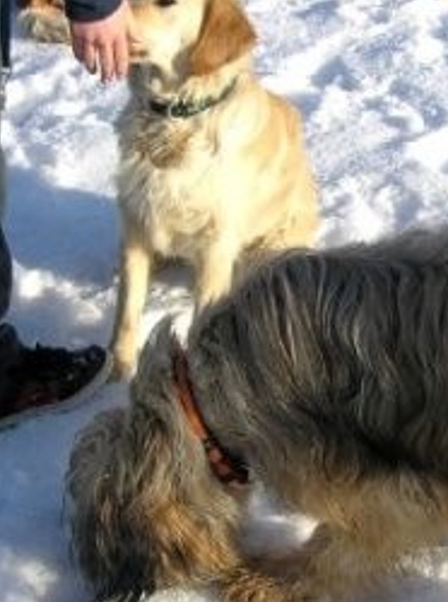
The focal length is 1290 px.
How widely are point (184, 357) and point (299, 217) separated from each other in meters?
1.31

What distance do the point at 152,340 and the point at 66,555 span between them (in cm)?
64

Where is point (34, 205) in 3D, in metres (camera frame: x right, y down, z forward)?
(-0.68, -0.35, 4.68)

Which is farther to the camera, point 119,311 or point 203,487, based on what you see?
point 119,311

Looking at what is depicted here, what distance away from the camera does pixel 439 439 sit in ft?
8.67

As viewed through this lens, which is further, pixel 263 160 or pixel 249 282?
pixel 263 160

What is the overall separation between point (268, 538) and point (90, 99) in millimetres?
2563

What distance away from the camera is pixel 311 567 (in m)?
3.04

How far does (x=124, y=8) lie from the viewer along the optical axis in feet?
9.92

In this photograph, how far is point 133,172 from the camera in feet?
12.6

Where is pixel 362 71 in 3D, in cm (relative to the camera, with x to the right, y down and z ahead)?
(58, -96, 531)

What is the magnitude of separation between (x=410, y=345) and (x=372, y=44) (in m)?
3.14

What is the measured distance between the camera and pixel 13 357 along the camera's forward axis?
3646 mm

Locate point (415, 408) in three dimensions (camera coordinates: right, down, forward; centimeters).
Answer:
(39, 22, 264)

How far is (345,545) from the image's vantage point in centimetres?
291

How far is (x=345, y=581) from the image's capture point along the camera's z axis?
301 cm

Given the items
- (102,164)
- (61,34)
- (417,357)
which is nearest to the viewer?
(417,357)

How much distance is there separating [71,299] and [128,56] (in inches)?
47.4

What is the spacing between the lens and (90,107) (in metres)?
5.27

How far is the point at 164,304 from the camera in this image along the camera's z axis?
424 cm

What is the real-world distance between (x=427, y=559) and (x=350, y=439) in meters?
0.60

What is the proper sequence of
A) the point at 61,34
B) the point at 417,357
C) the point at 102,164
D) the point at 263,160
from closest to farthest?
the point at 417,357, the point at 263,160, the point at 102,164, the point at 61,34
